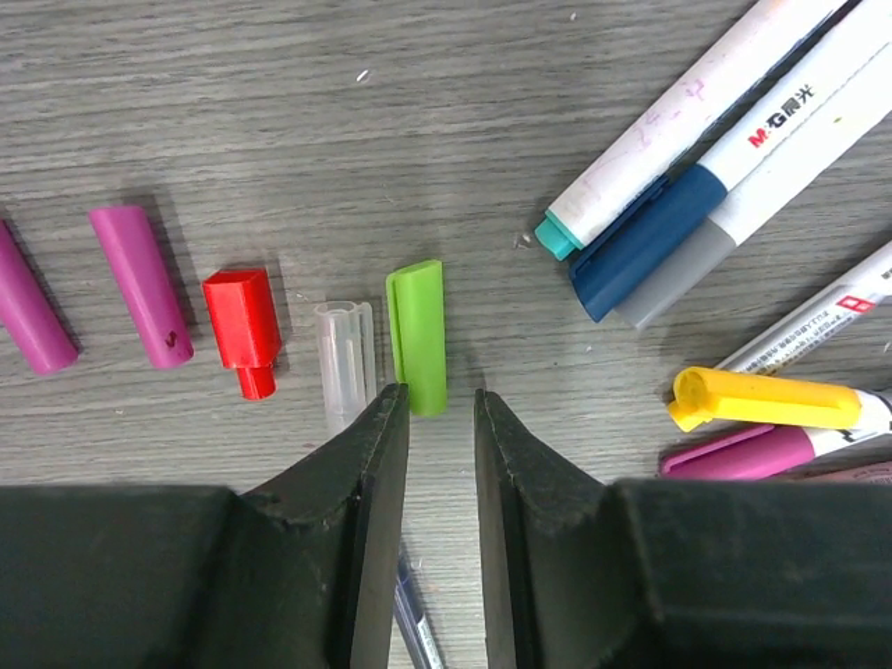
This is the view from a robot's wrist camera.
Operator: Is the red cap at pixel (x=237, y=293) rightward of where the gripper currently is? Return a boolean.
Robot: False
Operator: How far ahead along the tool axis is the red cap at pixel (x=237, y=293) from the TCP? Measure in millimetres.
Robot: 10 mm.
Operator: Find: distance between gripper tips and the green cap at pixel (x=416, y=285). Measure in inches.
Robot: 1.4 in.
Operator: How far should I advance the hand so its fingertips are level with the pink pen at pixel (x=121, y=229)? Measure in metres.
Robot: 0.017 m.
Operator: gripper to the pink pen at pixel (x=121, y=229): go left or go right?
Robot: Left.
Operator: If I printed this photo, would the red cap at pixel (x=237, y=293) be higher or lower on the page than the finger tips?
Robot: Higher.
